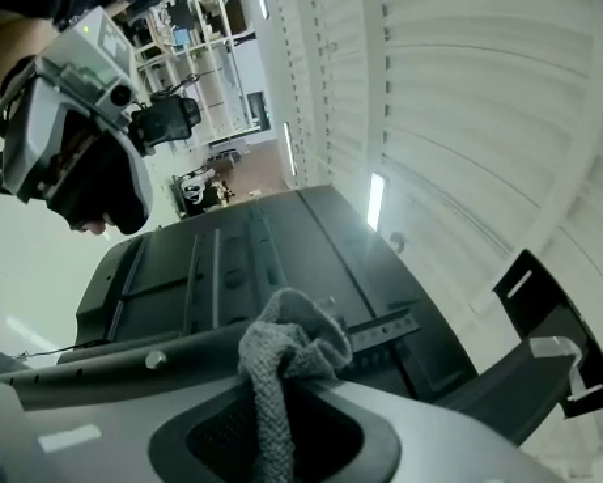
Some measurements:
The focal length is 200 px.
[request] Give me the direct distance from the spot at column 178, row 172 to the cloth at column 288, row 330. Reply in plain English.
[reply] 475.8 centimetres or so.
[request] Along the viewing direction, how far away is the cloth at column 288, row 330? Reply in plain English.
[reply] It's about 9.6 centimetres away.
[request] Tell me the distance between the camera and the spot at column 302, row 367. Reply in plain English.
[reply] It's 8.6 centimetres away.
[request] Check: the spot at column 178, row 172 nearer than 200 centimetres to camera?
[reply] No.
[request] Find the distance between the spot at column 296, row 232 and the camera. Reply in plain English.
[reply] 42.1 centimetres.
[request] Compared with the spot at column 434, row 237, is the spot at column 166, row 216 closer to the camera?
[reply] No.
